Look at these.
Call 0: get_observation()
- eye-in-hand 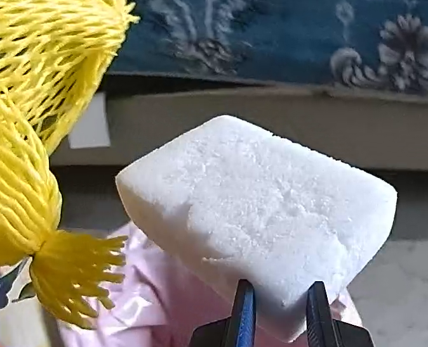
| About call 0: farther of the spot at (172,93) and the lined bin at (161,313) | spot at (172,93) |
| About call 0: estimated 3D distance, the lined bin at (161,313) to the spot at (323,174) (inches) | 15.1 |
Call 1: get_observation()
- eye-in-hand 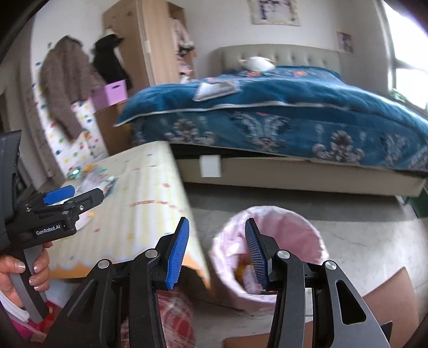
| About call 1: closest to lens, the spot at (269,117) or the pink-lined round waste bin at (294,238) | pink-lined round waste bin at (294,238) |
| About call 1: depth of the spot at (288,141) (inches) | 20.7 |
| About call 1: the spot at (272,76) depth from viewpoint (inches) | 58.8 |
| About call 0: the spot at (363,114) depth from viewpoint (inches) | 24.2 |
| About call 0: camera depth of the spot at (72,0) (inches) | 8.5 |
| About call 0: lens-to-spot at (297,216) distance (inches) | 5.3 |
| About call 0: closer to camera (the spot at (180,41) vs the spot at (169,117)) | spot at (180,41) |
